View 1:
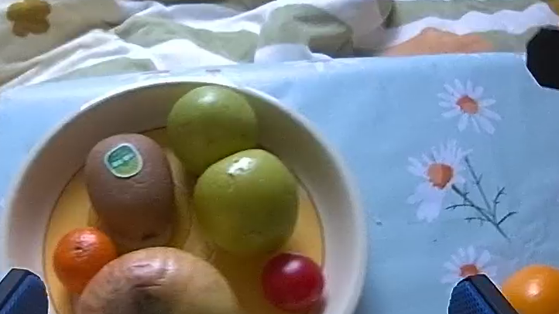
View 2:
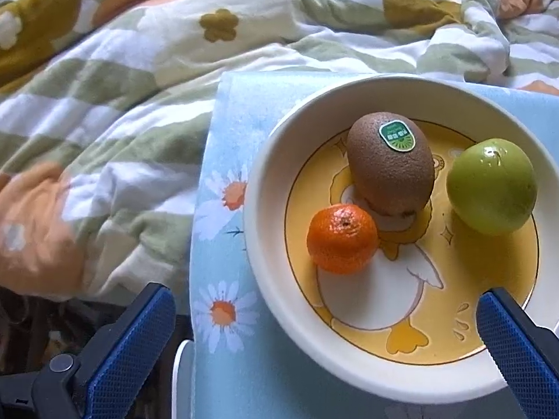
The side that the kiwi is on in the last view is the right.
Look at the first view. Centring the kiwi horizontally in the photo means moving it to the right.
